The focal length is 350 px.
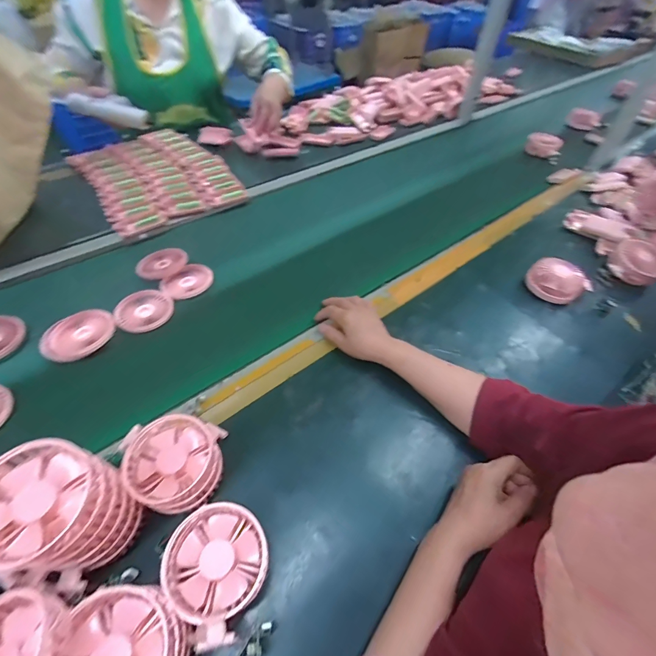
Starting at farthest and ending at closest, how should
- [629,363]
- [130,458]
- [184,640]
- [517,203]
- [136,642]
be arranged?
[517,203], [629,363], [130,458], [184,640], [136,642]

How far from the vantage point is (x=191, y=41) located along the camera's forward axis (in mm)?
968

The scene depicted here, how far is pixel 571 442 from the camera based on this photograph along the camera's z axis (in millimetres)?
316

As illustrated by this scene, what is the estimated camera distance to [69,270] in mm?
634

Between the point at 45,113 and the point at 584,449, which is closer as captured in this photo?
the point at 584,449

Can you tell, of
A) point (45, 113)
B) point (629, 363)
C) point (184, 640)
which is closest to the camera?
point (184, 640)

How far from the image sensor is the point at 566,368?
0.558 meters

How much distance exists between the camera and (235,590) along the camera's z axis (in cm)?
32.0

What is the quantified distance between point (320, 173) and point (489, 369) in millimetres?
685

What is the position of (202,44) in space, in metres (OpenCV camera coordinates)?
(-0.356, -0.804, 0.981)

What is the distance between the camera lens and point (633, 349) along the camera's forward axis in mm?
597

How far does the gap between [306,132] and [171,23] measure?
433 mm

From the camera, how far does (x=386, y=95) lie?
1.194 m

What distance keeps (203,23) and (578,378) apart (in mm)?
1325

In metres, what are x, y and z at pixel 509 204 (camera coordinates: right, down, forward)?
(0.481, -0.327, 0.918)

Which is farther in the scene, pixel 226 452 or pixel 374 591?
pixel 226 452

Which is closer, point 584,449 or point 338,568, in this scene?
point 584,449

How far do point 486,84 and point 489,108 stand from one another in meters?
0.163

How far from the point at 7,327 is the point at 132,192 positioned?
40.4 centimetres

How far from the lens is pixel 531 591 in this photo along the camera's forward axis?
0.243 meters

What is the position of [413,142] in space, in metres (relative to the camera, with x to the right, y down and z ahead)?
(0.255, -0.557, 1.039)

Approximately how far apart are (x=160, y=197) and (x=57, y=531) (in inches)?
27.49

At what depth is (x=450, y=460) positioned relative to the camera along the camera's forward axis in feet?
1.504
